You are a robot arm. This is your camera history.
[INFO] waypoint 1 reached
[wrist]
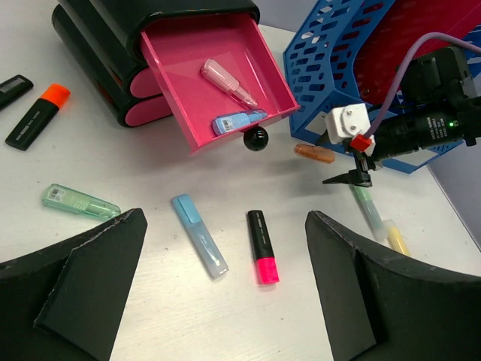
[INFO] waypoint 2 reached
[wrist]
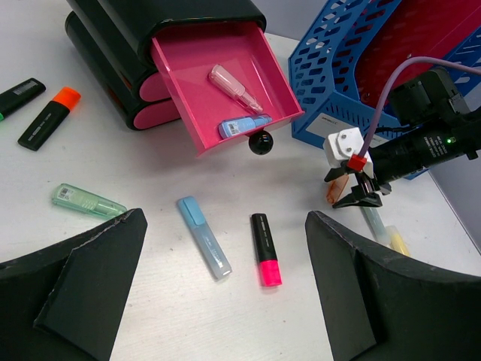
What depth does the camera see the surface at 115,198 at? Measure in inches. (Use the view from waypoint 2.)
Estimated at 14.8in.
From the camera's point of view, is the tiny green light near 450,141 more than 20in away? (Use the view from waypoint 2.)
no
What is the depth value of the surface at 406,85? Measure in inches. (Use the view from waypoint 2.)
Somewhere near 15.0in.
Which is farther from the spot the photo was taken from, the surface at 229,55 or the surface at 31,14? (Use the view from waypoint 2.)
I'd go with the surface at 31,14.
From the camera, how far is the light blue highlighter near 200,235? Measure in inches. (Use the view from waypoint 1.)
It's roughly 14.9in from the lens.
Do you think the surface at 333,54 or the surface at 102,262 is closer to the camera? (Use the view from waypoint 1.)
The surface at 102,262 is closer to the camera.
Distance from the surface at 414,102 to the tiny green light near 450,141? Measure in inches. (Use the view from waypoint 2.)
~2.5in
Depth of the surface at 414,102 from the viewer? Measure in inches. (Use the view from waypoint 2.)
Close to 14.9in.
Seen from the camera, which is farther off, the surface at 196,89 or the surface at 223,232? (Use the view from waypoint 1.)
The surface at 223,232.
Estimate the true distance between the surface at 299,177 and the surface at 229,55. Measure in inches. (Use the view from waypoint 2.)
Just about 9.7in.
